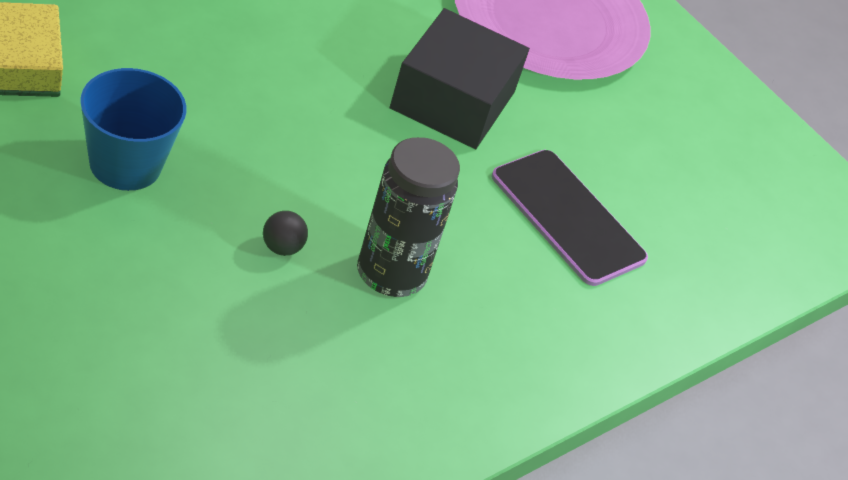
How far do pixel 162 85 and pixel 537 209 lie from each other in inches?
14.39

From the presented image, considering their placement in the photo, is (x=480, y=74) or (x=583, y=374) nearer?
(x=583, y=374)

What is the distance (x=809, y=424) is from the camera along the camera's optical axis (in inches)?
96.25

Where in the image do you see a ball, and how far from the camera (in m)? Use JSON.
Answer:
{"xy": [285, 233], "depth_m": 1.578}

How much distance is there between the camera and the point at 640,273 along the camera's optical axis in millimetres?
1687

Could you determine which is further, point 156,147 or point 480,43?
point 480,43

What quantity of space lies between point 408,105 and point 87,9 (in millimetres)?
326

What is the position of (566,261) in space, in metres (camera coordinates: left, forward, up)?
(-0.131, 1.673, -0.020)

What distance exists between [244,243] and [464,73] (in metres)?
0.28

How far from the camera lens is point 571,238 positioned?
168.7 centimetres

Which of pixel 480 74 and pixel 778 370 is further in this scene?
pixel 778 370

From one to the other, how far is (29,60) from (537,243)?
49.2 centimetres

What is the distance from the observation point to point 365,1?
1.87m

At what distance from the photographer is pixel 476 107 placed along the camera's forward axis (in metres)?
1.72

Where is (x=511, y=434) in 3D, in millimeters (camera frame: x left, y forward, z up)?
(-73, 1526, -163)

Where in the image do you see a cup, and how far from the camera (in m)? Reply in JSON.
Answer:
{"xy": [133, 117], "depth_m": 1.642}

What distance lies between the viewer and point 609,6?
1.94m

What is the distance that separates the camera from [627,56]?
73.86 inches

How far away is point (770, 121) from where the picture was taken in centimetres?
187.7
